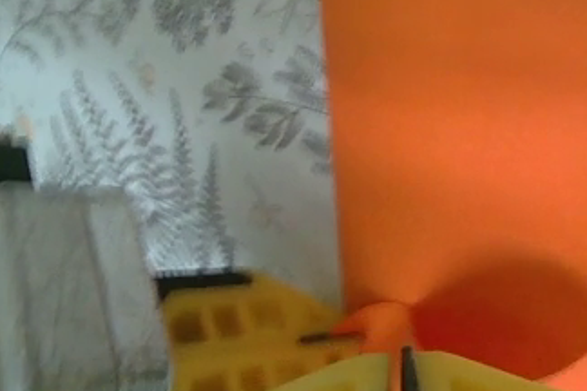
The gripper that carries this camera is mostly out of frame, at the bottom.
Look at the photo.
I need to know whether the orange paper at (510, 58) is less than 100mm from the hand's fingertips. yes
